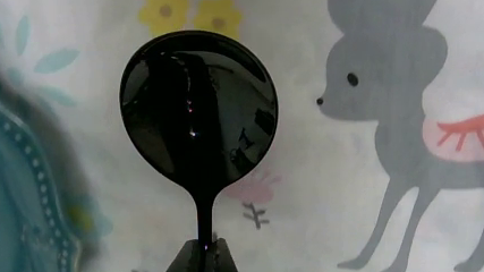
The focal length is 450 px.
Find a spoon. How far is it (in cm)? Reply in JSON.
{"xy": [200, 104], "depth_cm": 11.2}
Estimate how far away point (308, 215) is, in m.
0.154
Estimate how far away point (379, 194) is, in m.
0.143
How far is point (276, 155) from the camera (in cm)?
14.3
